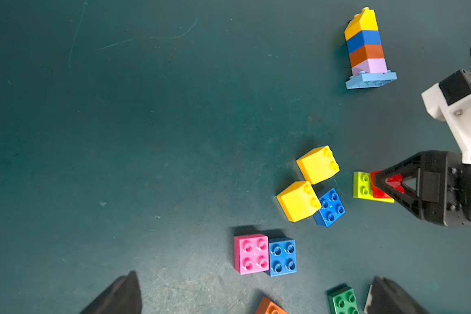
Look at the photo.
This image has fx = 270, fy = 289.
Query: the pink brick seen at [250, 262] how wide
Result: 1.4 inches
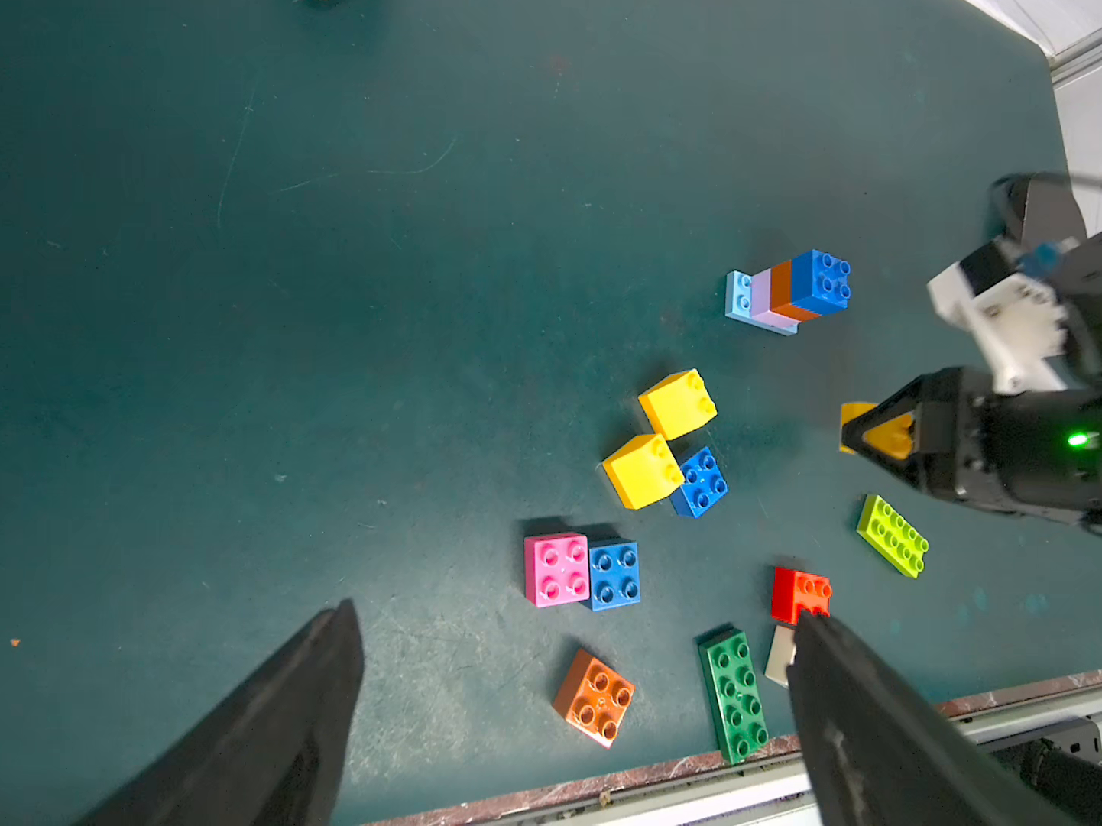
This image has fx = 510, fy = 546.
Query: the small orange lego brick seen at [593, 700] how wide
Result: 1.5 inches
